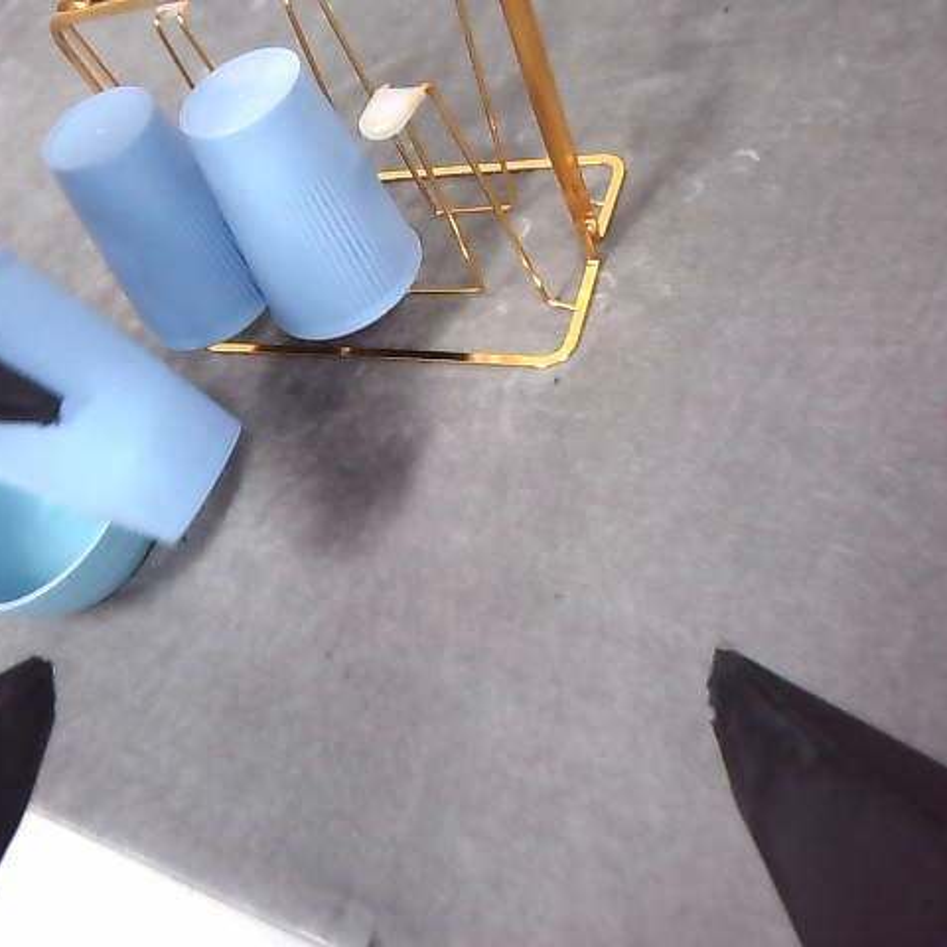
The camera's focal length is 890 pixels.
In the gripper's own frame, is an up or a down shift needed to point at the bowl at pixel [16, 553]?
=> You'd move down.
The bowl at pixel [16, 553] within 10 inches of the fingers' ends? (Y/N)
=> N
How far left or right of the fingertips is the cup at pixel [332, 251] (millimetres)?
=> Something like 22 millimetres to the left.
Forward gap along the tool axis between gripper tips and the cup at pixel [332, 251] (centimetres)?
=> Around 29.9 centimetres to go.
